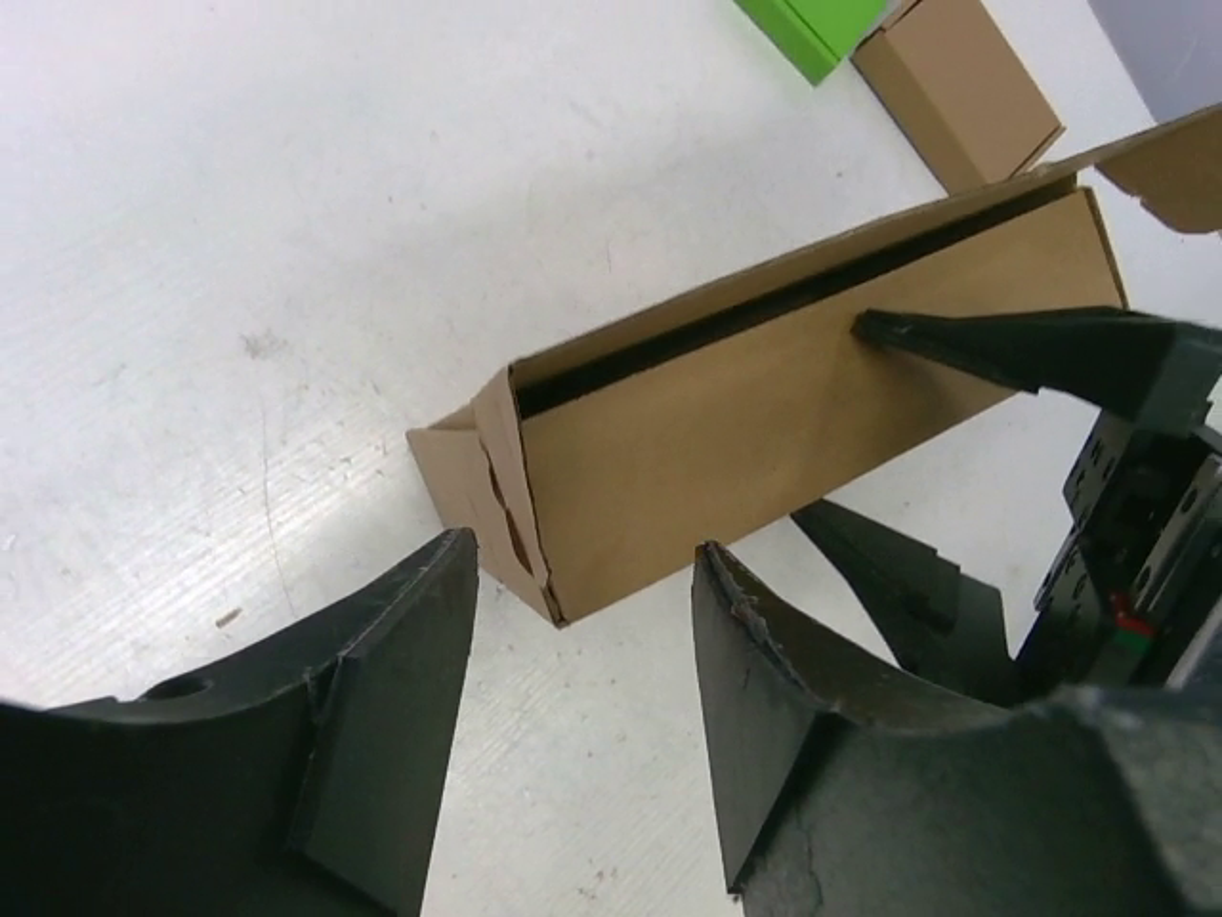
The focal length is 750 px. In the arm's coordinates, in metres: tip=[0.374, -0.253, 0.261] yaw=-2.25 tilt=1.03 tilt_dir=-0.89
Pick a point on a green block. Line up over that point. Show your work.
Green block: at (816, 33)
Where the gripper would land: (523, 551)
Offset right in the picture: about 0.202 m
Offset up in the picture: about 0.307 m
Picture right, in the arm's axes = (cos(yaw), sin(yaw)) = (cos(-2.25), sin(-2.25)) = (-0.628, -0.778)
Picture up, in the arm's axes = (-sin(yaw), cos(yaw)) = (0.778, -0.628)
Move = offset right * picture right + offset up * picture up = 0.202 * (-0.628, -0.778) + 0.307 * (0.778, -0.628) = (0.112, -0.350) m
New position = tip + move = (0.374, -0.253) + (0.112, -0.350) = (0.486, -0.603) m
Length of the move = sqrt(0.112^2 + (-0.350)^2) = 0.367 m
Already lined up (within 0.02 m)? 0.367 >= 0.02, so no
